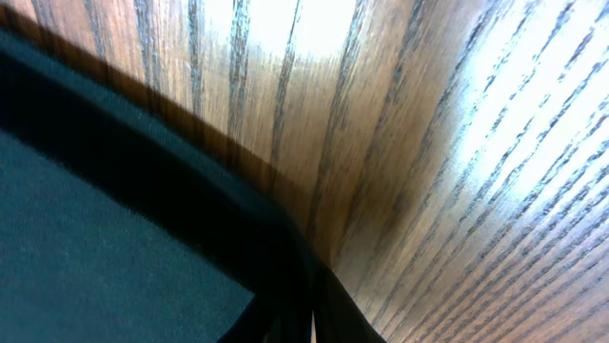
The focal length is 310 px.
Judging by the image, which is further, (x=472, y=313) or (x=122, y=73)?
(x=472, y=313)

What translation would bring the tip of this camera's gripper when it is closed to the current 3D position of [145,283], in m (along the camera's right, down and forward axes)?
(-0.055, 0.005, 0.013)

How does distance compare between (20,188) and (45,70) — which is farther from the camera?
(20,188)

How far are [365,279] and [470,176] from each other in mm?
44

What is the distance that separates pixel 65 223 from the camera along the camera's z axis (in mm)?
98

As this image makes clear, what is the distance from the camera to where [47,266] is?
11.9 centimetres

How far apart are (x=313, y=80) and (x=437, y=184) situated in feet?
0.119

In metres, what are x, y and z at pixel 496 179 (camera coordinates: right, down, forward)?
(0.042, 0.002, 0.066)

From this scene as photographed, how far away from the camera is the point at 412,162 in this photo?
0.223ft

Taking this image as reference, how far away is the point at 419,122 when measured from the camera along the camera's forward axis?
63 mm

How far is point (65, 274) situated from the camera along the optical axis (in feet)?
0.393

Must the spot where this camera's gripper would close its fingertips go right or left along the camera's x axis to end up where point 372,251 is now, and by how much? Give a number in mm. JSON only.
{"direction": "right", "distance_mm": 20}

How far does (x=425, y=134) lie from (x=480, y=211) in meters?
0.024

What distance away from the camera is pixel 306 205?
0.080m

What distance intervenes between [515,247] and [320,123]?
0.057 m

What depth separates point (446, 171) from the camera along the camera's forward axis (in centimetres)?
6.8

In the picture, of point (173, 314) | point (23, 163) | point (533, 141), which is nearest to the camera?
point (533, 141)

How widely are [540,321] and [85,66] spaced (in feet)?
0.452

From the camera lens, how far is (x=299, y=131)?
69 millimetres

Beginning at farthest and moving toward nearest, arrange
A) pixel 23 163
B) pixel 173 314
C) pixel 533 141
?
pixel 173 314, pixel 23 163, pixel 533 141

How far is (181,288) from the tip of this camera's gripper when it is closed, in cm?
4.1

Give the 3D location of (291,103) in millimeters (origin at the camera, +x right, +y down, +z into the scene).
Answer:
(-2, -14, 66)

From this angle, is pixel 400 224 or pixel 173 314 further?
pixel 173 314

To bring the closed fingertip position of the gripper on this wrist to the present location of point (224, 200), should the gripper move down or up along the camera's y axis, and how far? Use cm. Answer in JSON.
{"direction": "up", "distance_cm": 2.7}

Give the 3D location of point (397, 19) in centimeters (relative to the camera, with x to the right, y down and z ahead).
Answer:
(1.7, -2.6, 5.3)

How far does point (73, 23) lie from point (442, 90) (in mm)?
77

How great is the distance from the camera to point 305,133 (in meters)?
0.069
